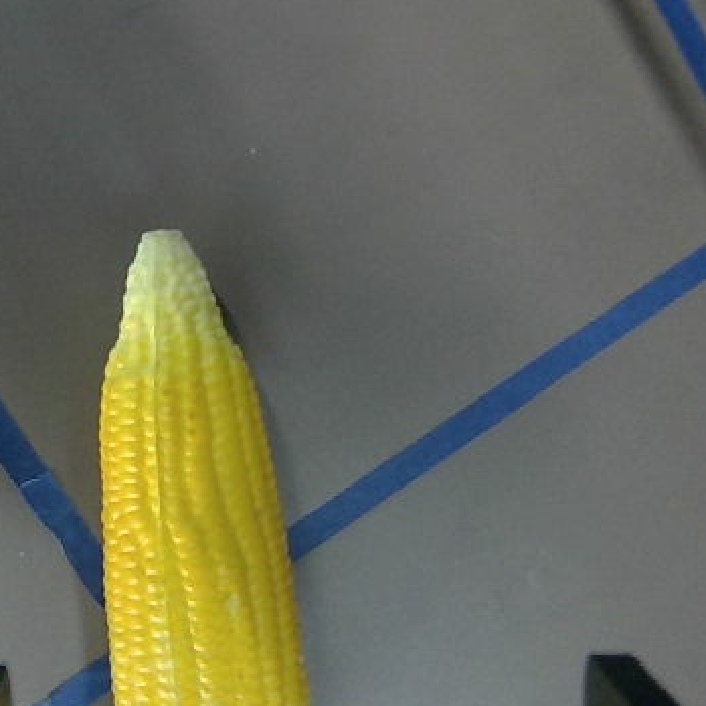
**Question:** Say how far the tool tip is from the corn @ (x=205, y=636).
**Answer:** 6.8 cm

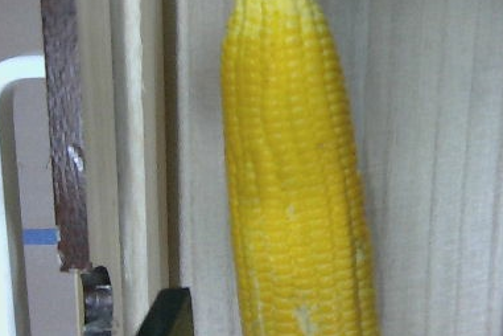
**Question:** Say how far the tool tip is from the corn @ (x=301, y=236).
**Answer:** 4.8 cm

